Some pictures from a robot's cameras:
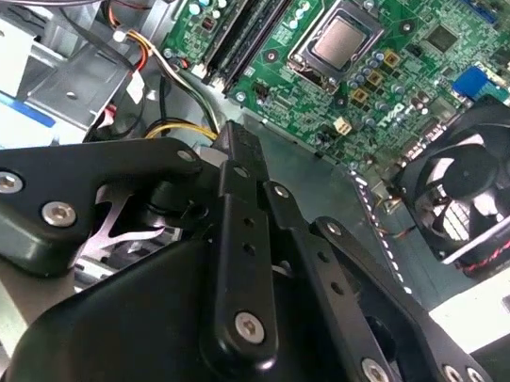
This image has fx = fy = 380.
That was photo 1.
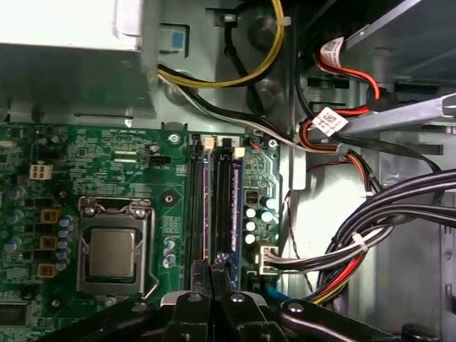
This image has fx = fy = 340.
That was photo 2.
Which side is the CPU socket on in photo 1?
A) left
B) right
B
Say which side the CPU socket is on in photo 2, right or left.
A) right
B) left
B
